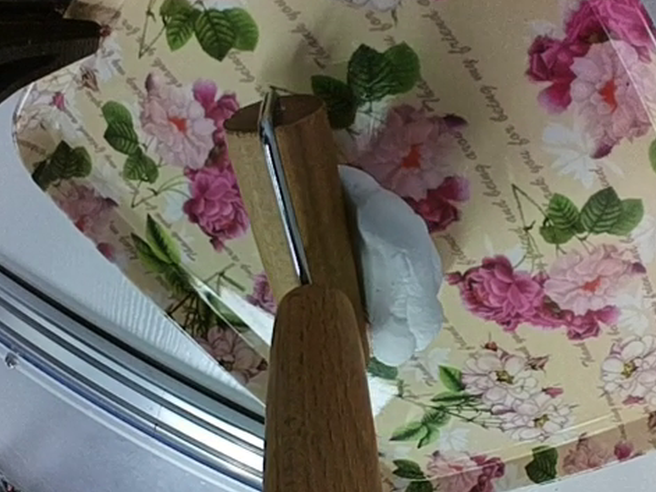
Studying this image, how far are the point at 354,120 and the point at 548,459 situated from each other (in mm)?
196

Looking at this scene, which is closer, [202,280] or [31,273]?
[202,280]

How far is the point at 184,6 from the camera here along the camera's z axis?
0.14 metres

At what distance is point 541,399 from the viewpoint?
197mm

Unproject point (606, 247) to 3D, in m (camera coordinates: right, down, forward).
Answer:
(0.097, -0.001, 0.149)

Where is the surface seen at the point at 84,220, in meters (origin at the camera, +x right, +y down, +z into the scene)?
(-0.107, -0.012, 0.192)

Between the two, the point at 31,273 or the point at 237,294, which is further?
the point at 31,273

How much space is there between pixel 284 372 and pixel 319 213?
45 mm

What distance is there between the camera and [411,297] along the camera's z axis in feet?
0.46

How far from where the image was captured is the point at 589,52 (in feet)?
0.39

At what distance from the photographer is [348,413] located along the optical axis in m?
0.09

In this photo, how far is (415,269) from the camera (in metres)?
0.14

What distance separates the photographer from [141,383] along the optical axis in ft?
0.86

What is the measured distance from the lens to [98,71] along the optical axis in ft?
0.52

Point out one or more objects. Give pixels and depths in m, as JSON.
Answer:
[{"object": "dough", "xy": [396, 282], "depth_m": 0.138}, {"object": "roller barrel", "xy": [298, 206], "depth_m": 0.126}]

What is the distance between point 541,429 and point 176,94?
0.723ft

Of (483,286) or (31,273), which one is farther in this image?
(31,273)

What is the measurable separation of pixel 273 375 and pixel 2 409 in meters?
0.44
